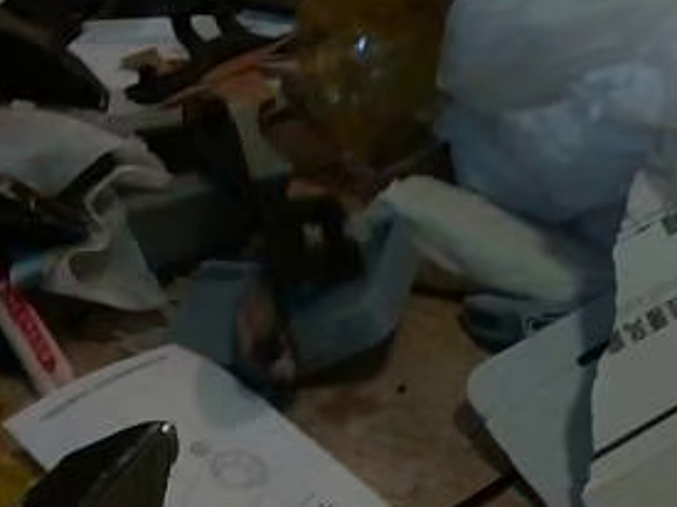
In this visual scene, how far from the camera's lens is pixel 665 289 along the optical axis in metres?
0.23

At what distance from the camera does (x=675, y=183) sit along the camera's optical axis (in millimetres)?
246

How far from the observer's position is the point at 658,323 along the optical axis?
230 mm

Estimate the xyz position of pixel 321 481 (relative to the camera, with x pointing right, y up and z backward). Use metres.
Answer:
(-0.004, -0.055, -0.243)

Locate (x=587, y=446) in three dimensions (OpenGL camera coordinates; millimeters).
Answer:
(58, -45, -228)

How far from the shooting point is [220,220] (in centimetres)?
29.8

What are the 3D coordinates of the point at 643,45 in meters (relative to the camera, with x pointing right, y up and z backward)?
(0.076, 0.052, -0.249)

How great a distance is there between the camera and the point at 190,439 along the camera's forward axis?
256 millimetres

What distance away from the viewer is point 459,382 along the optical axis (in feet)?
0.89

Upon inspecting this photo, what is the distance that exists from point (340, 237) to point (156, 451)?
0.593 ft

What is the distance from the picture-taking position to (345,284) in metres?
0.27

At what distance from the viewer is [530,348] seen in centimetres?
24.4

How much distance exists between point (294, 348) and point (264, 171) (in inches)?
2.19

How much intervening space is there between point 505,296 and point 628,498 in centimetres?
8.0

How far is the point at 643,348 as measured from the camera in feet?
0.74

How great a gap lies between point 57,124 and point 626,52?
160 mm

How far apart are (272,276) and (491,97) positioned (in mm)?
78

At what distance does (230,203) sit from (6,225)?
6.2 centimetres
